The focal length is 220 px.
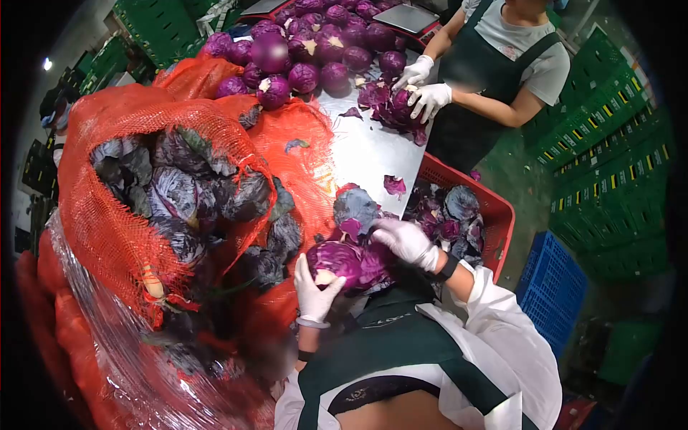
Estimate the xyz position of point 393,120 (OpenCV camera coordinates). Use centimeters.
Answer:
(13.9, -27.2, 60.5)

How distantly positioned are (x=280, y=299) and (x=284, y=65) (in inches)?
27.56

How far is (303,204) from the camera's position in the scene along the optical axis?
0.586m

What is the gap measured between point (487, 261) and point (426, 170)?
1.720 ft

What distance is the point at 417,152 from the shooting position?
63.2 centimetres

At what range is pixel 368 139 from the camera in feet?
2.111

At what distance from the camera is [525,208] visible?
137.3cm

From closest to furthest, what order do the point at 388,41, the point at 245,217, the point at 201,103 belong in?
the point at 201,103, the point at 245,217, the point at 388,41

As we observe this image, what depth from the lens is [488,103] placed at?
0.473 meters

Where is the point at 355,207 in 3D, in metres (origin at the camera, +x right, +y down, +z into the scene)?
(0.022, -0.013, 0.577)

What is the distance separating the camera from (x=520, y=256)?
128.6 centimetres

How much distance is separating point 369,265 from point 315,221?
7.18 inches

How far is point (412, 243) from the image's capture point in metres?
0.396

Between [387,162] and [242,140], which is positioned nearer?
[242,140]

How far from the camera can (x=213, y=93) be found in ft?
2.043

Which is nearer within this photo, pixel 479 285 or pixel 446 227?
pixel 479 285

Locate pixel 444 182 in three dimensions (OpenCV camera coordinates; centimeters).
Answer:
(47.6, -14.4, 99.8)

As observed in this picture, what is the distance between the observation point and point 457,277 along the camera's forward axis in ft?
1.164

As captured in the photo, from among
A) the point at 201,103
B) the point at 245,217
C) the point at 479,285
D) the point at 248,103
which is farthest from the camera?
the point at 248,103

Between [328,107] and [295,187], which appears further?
[328,107]

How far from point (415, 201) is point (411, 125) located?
0.413 m

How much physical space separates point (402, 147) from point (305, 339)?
572mm

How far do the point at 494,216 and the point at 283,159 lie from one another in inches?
37.16
